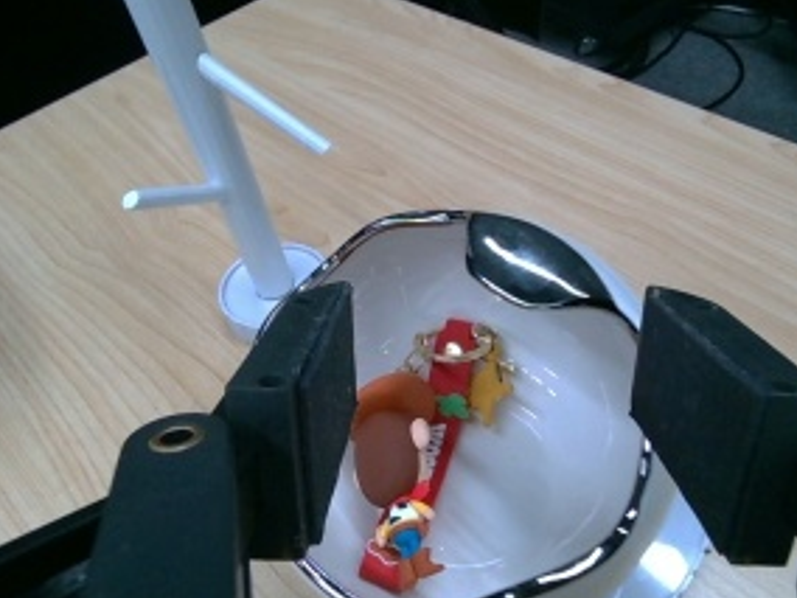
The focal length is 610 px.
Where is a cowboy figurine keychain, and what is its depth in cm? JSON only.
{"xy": [413, 408], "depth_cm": 21.8}
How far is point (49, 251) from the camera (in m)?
0.368
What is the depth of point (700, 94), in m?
1.447
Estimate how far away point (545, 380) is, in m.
0.243
